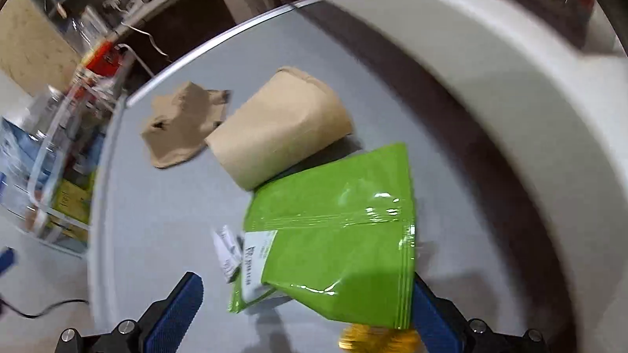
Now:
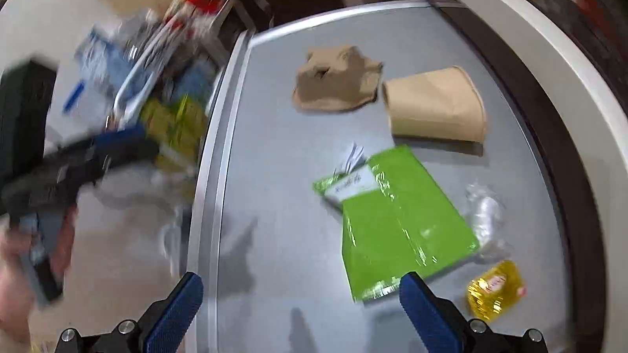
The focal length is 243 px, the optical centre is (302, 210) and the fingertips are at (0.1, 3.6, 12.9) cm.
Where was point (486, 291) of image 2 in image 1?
[363, 341]
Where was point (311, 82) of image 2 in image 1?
[156, 137]
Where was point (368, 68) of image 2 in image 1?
[213, 101]
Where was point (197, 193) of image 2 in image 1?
[93, 289]
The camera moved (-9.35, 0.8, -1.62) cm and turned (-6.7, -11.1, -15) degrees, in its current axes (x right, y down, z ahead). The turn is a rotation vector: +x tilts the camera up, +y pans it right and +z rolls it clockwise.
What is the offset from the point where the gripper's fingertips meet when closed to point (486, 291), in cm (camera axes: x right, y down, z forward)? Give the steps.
Match in image 1: (363, 341)
Lens distortion: too large to triangulate
Depth ≈ 12.9 cm
Right of the camera ≈ 13.2 cm
Down from the camera ≈ 5.8 cm
From the fingertips = (right, down, depth) - fingertips = (13.2, 5.8, 12.9) - (0.1, 3.6, 12.9) = (13.1, 2.2, 0.0) cm
Between the fingers? no
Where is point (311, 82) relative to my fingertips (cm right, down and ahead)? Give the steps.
Match in image 1: (156, 137)
Lens distortion: too large to triangulate
Depth ≈ 24.4 cm
Right of the camera ≈ 1.0 cm
Down from the camera ≈ -14.2 cm
From the fingertips = (right, down, depth) - fingertips = (1.0, -14.2, 24.4) - (0.1, 3.6, 12.9) = (0.9, -17.8, 11.5) cm
Between the fingers? no
